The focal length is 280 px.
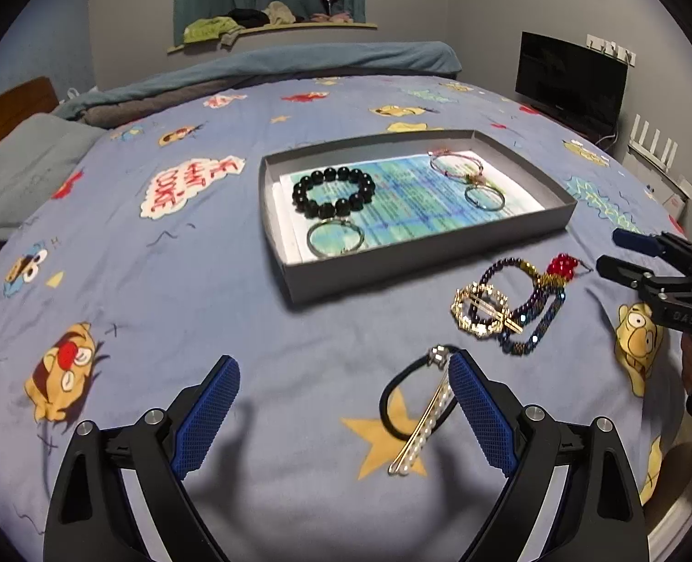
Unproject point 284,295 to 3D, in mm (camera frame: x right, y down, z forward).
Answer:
(-43, 10, 193)

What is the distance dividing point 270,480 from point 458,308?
0.492 ft

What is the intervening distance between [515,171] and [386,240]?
0.218 meters

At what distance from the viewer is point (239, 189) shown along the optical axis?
0.978ft

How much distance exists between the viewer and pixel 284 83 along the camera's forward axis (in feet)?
2.697

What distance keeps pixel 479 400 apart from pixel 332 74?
3.922 feet

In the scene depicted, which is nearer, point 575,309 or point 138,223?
point 575,309

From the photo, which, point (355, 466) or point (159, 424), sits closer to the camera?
point (159, 424)

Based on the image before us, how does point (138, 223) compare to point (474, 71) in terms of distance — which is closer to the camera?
point (138, 223)

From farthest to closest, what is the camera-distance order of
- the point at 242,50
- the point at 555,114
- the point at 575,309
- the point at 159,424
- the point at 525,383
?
the point at 242,50 > the point at 555,114 > the point at 575,309 > the point at 525,383 > the point at 159,424

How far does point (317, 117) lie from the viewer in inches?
18.94

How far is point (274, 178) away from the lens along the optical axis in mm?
300

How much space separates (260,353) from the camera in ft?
0.526

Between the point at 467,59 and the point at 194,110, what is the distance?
2132 mm

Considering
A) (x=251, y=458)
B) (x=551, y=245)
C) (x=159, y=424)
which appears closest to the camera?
(x=159, y=424)

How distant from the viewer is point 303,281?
0.174 meters

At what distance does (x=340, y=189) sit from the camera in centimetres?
28.4

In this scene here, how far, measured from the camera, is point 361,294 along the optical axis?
0.190 metres

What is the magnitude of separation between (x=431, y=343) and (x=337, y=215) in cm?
14.4

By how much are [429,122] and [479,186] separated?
0.834 feet

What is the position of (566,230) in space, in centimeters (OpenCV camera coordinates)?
(23.9, -5.4, 23.2)

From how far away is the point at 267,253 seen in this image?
22.4 centimetres

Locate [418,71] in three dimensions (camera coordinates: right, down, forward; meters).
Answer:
(0.314, -0.906, 0.941)
